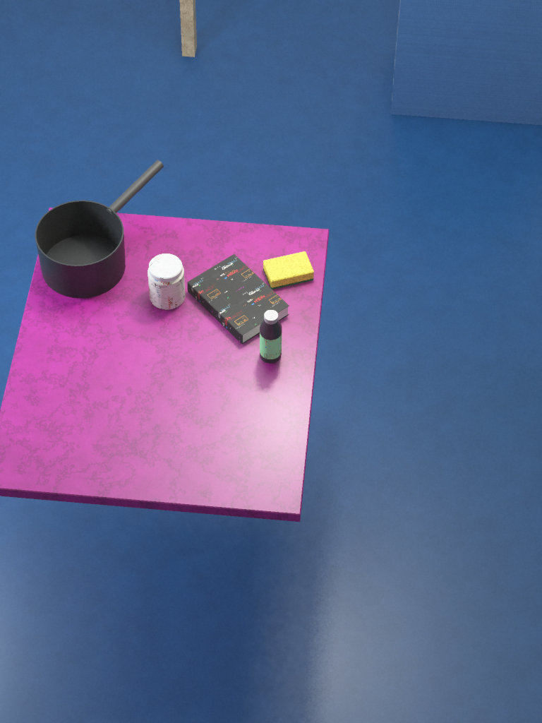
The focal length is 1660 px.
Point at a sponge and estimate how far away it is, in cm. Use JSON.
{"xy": [288, 270], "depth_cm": 379.8}
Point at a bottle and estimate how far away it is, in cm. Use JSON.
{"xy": [270, 337], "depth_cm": 360.1}
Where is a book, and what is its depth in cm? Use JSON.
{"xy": [236, 297], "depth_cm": 374.6}
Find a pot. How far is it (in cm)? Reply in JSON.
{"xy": [85, 243], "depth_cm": 387.9}
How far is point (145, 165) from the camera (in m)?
5.027
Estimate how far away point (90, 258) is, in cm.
385.1
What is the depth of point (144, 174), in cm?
383.6
